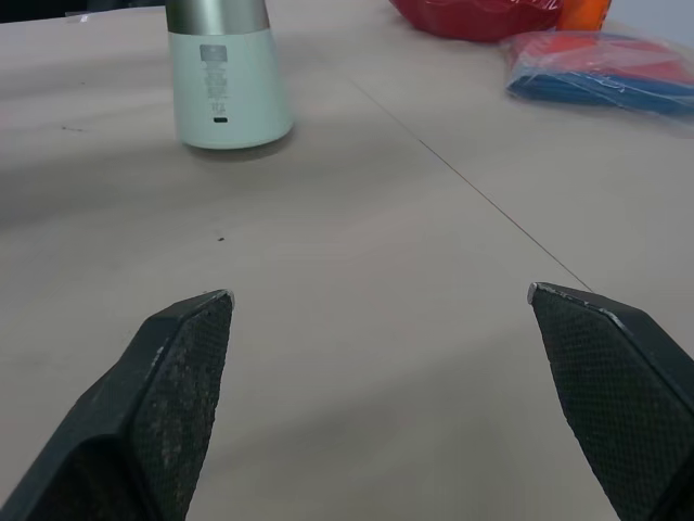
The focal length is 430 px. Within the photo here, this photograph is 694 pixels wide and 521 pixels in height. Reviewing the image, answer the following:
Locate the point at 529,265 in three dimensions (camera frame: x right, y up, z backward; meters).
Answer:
(0.102, -0.002, -0.241)

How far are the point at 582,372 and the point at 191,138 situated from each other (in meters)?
0.297

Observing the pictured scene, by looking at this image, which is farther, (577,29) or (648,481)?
(577,29)

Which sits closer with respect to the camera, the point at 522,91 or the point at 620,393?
the point at 620,393

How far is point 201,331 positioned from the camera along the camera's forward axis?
0.262 ft

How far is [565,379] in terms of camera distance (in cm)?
8.6

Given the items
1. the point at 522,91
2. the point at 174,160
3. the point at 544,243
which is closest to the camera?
the point at 544,243

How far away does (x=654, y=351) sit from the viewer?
0.064 m

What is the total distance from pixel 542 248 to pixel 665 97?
0.815 feet

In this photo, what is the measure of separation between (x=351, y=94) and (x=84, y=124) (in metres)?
0.233

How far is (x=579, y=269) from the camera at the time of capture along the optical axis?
23.9 cm

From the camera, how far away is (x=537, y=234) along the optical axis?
0.261 metres

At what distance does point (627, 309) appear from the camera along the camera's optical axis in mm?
73

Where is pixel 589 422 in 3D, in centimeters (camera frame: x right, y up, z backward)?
(4.4, -2.9, -7.7)

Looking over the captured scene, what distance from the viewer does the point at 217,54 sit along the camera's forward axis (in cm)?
27.9

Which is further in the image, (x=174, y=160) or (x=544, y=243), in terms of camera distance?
(x=174, y=160)

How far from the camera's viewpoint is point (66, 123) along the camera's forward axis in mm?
354

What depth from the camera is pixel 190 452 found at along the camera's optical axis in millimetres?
72

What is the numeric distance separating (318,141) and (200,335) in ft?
0.929

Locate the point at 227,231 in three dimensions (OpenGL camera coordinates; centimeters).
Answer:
(-7.5, 1.9, -26.2)

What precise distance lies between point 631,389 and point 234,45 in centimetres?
29.4

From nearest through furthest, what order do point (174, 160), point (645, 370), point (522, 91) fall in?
point (645, 370)
point (174, 160)
point (522, 91)

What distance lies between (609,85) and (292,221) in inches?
12.51
